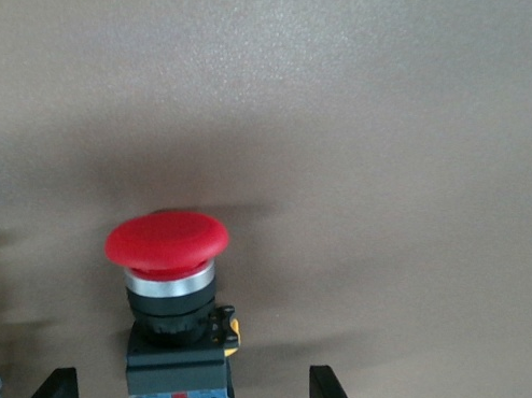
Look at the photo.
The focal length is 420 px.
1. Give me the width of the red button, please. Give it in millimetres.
It measures about 38 mm.
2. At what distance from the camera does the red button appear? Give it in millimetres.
The red button sits about 129 mm away.
